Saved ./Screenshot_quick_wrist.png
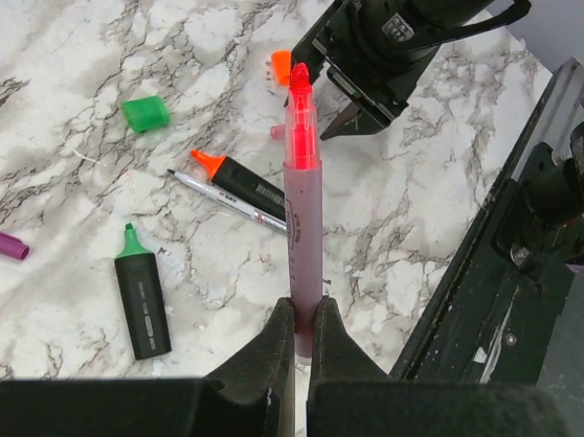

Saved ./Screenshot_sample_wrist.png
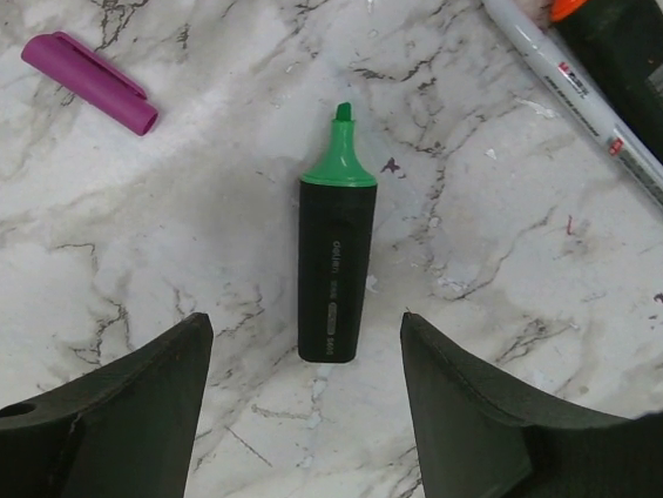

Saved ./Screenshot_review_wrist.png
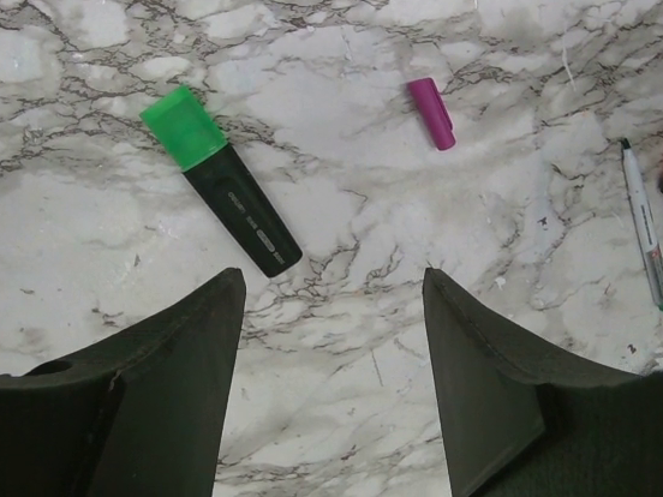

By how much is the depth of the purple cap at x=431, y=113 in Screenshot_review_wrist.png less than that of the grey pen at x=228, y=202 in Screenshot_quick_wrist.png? 8.9 cm.
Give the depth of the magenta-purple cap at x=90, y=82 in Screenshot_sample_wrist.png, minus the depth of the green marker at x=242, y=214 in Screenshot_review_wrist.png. -9.2 cm.
